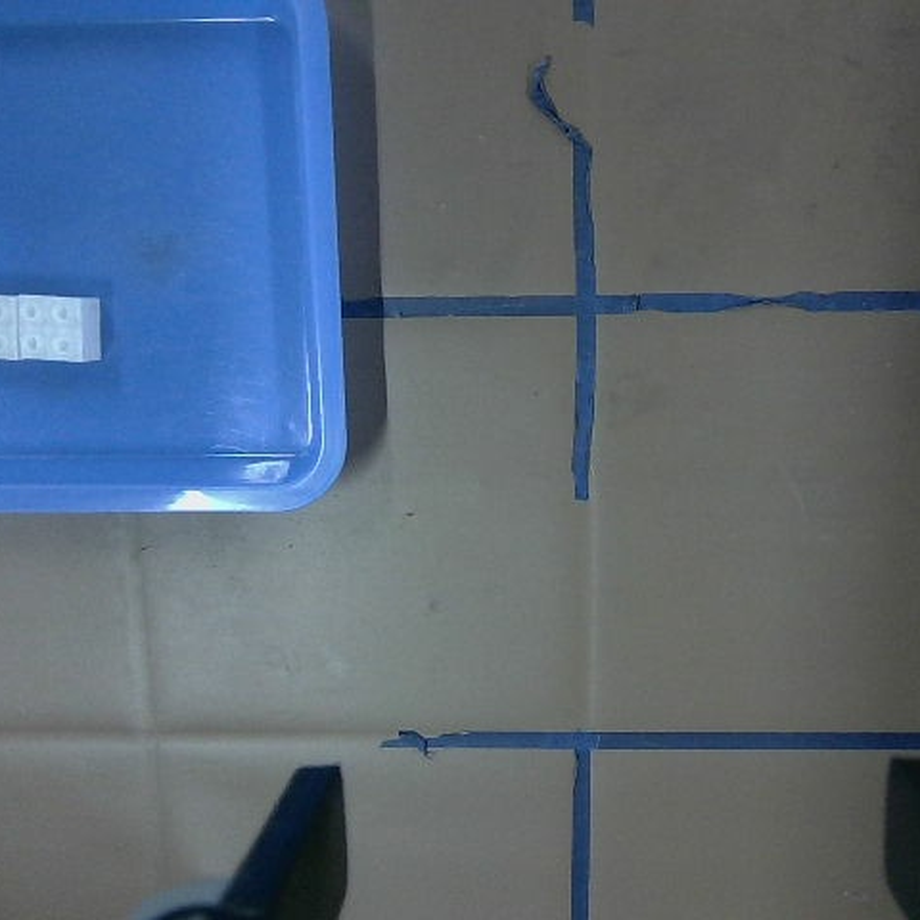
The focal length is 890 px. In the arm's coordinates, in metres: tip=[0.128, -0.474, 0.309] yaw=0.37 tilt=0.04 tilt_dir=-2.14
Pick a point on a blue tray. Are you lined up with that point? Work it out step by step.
Blue tray: at (129, 152)
Where the gripper would land: (589, 499)
Error right in the image ≈ -0.229 m
Error up in the image ≈ 0.180 m
Image right, in the arm's axes = (cos(yaw), sin(yaw)) = (cos(0.37), sin(0.37)) = (0.932, 0.362)
Image up, in the arm's axes = (-sin(yaw), cos(yaw)) = (-0.362, 0.932)
Move = error right × image right + error up × image up = -0.229 × (0.932, 0.362) + 0.180 × (-0.362, 0.932) = (-0.279, 0.085) m
Goal = tip + move = (0.128, -0.474) + (-0.279, 0.085) = (-0.151, -0.389) m
Length of the move = √((-0.279)² + 0.085²) = 0.292 m
Lined up (within 0.02 m)? 0.292 ≥ 0.02, so no
